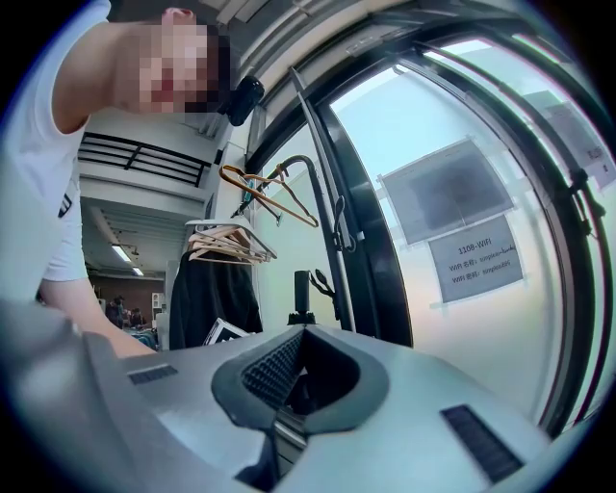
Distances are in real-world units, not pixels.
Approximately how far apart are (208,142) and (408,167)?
3.674m

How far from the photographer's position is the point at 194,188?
1.712m

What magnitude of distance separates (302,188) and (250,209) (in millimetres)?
639

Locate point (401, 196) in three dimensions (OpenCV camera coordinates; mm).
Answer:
(348, -194, 469)

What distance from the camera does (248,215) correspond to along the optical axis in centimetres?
124.7

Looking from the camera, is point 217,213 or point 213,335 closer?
point 213,335

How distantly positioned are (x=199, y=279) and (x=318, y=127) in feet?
3.419

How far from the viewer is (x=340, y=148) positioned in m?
0.672

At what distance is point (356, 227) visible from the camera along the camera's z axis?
20.86 inches

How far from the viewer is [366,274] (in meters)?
0.476

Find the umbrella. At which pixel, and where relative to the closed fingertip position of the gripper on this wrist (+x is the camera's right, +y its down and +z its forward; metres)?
[300, 290], offset (-0.008, 0.031, 0.181)

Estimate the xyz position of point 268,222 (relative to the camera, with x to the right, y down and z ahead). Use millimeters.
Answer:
(-312, -203, 1098)

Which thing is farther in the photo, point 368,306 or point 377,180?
point 377,180

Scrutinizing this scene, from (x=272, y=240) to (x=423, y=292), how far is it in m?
0.909

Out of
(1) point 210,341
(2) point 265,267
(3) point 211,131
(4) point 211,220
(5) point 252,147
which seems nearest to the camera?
(1) point 210,341

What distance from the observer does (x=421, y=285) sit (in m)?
0.399

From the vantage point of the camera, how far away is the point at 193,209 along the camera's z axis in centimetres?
172.1

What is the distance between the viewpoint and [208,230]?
1.451 ft
